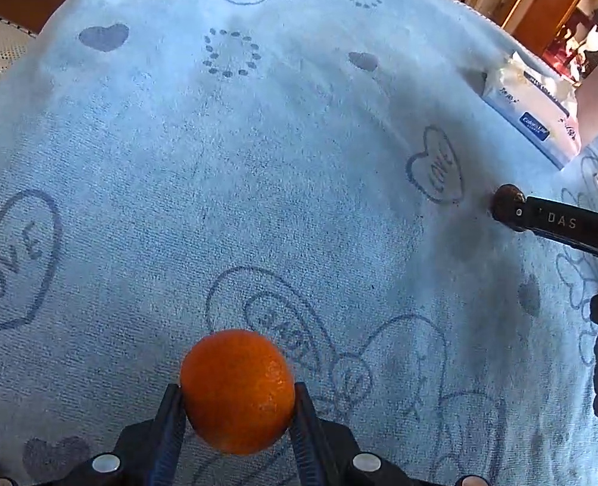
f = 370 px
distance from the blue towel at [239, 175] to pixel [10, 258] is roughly 140 mm
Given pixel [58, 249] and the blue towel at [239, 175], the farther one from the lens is the blue towel at [239, 175].
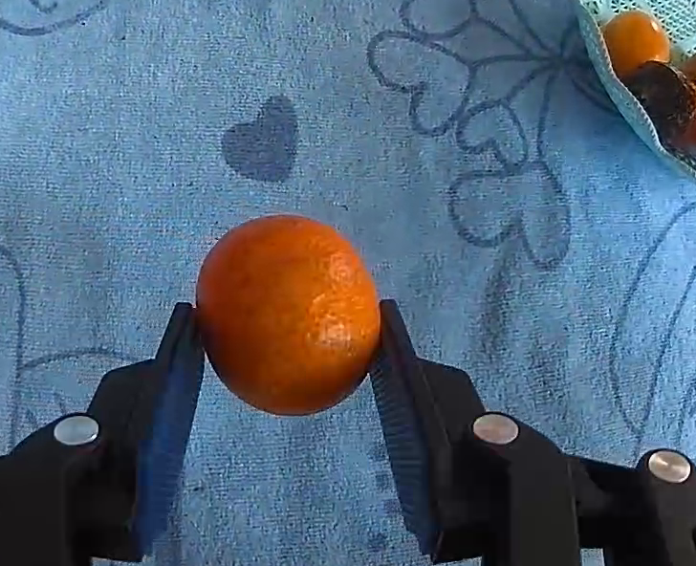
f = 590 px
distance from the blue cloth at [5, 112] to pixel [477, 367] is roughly 216 mm
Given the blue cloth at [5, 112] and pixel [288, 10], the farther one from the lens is pixel [288, 10].
